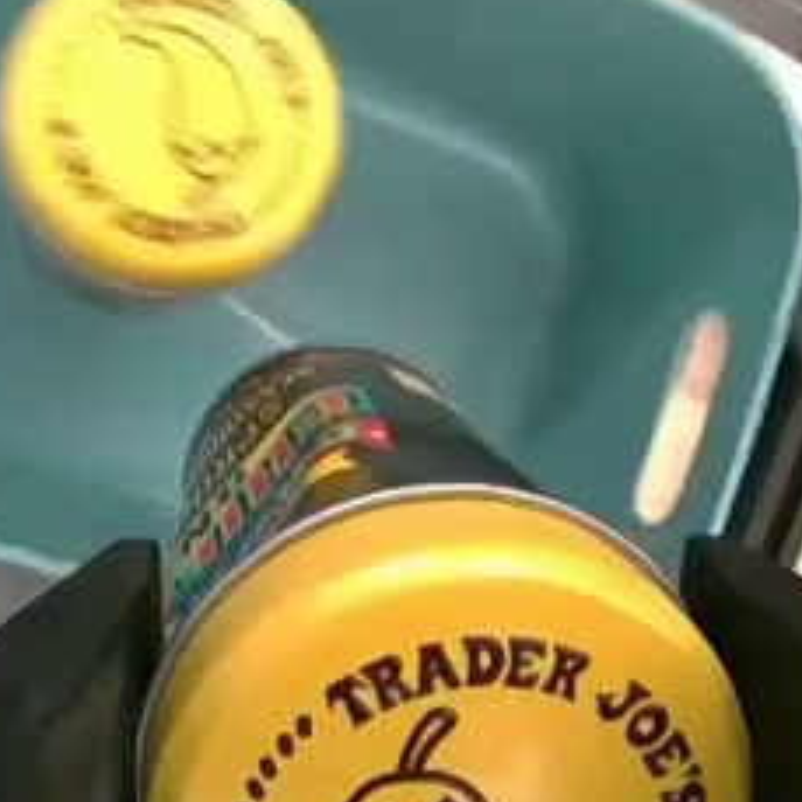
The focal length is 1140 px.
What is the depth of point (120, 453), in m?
0.274
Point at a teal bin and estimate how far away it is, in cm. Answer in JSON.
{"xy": [695, 183], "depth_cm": 25.0}
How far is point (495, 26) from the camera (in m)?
0.242
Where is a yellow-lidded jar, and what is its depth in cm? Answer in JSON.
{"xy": [429, 782], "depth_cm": 8.0}
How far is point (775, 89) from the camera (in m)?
0.226
